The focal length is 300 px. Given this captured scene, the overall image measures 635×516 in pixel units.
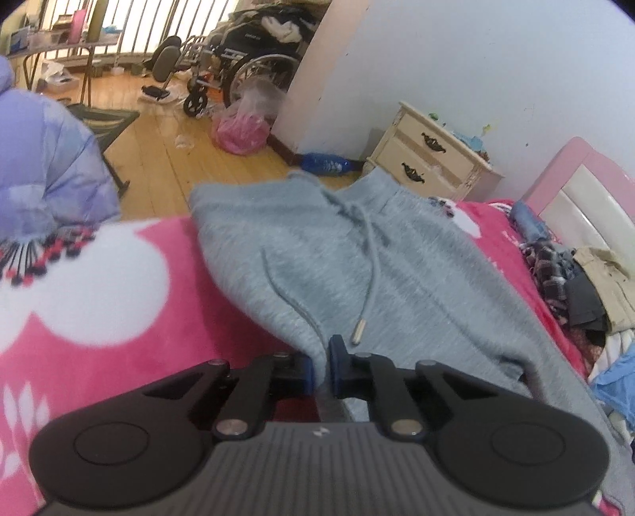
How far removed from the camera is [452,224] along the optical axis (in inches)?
15.59

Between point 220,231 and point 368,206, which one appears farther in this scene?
point 368,206

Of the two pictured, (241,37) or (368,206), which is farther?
(241,37)

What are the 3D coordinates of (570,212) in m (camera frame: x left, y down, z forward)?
(-1.181, -0.271, 1.001)

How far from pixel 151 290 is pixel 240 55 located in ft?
5.249

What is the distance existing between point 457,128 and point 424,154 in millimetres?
414

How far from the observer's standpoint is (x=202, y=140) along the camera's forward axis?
4.258 feet

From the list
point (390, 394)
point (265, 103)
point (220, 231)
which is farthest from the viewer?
point (265, 103)

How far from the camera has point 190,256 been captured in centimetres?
20.5

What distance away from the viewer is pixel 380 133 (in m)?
1.496

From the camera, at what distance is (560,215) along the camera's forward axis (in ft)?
3.426

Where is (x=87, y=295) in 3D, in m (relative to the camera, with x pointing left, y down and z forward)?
(0.141, 0.015, 0.143)

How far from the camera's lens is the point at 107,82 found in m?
1.442

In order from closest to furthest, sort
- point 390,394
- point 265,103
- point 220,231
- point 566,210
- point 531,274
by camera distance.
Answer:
point 390,394
point 220,231
point 531,274
point 566,210
point 265,103

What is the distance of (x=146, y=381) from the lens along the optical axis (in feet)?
0.442

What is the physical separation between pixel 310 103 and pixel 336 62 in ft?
0.785

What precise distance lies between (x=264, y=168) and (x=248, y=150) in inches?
5.19

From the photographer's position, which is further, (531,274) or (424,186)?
(424,186)

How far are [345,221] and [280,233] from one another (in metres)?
0.085

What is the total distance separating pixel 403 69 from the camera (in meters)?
1.196

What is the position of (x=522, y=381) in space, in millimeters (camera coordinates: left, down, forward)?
(-220, 118, 250)

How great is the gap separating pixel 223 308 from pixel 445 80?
5.608ft

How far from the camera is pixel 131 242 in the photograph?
0.187m
